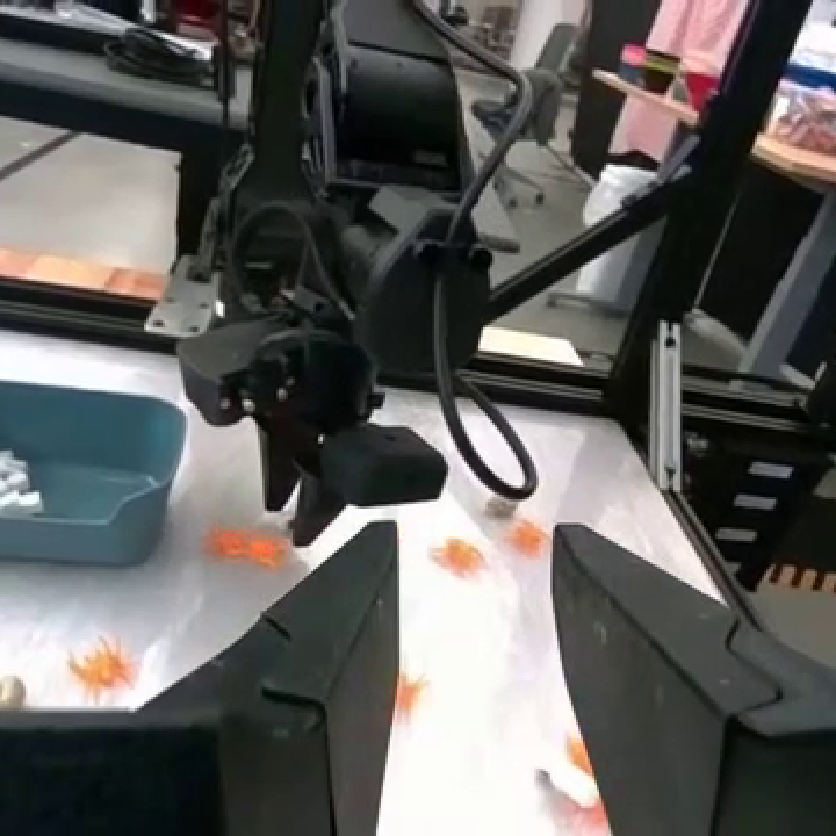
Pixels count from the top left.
(1) From the wrist camera's view, which side of the orange spider at pixel <103, 669> faces toward the gripper: left or right?
(a) right
(b) left
Solution: a
(2) Which image half, left or right, should the arm drop a lid in so it is on the other side from the blue-grey bin at pixel <96, 440>?
(a) left
(b) right
Solution: b
(3) Does hugging the right side of the frame give more or less clearance from the blue-grey bin at pixel <96, 440> than hugging the left side?
(a) less
(b) more
Solution: b
(4) Sliding the orange spider at pixel <103, 669> straight sideways out of the frame, which way is the shorter trip, right or left?
(a) right
(b) left
Solution: b
